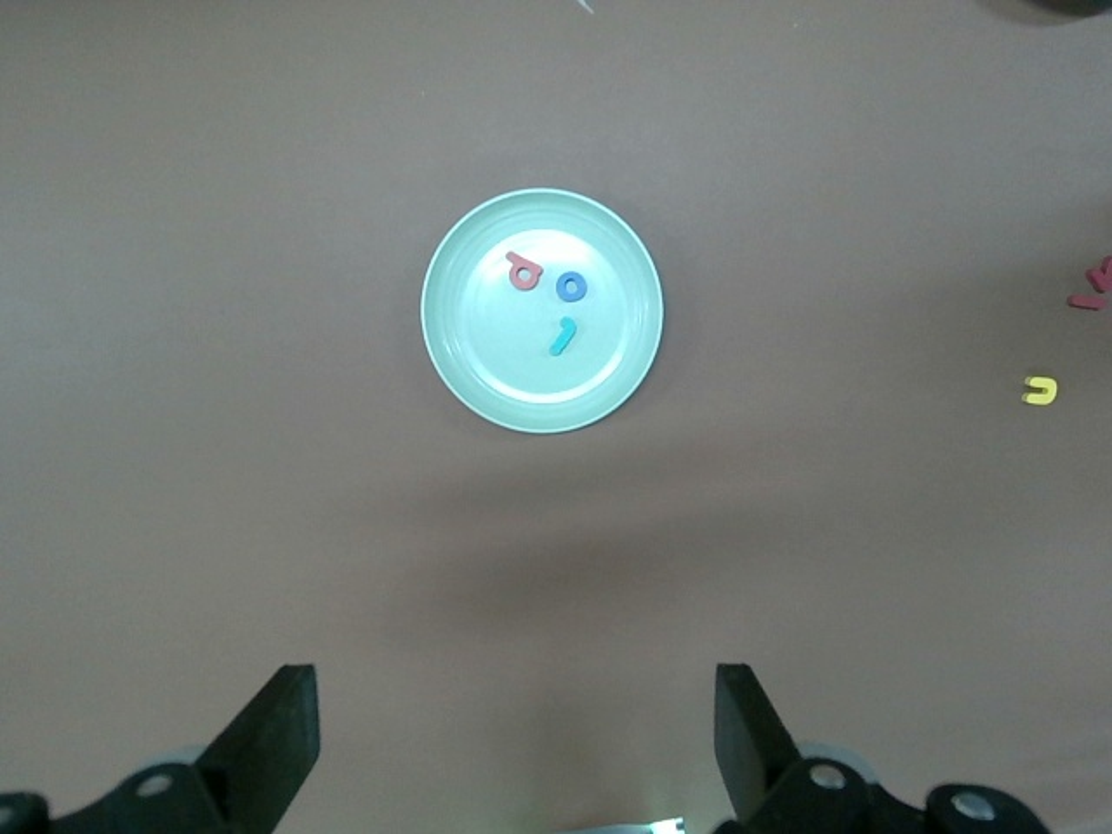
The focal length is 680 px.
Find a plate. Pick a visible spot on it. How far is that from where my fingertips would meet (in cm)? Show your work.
Where the fingertips would meet: pixel (519, 679), depth ≈ 16.4 cm
Plate: pixel (542, 303), depth ≈ 56.6 cm
Forward = object depth − fingertip depth = 56.6 − 16.4 = 40.2 cm
Right of the fingertips ≈ -0.5 cm
Down from the fingertips ≈ -16.4 cm
Total distance = √(forward² + right² + down²) = √(40.2² + (-0.5)² + (-16.4)²) = 43.4 cm
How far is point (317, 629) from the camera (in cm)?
62.8
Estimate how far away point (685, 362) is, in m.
0.581
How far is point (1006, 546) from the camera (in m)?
0.604
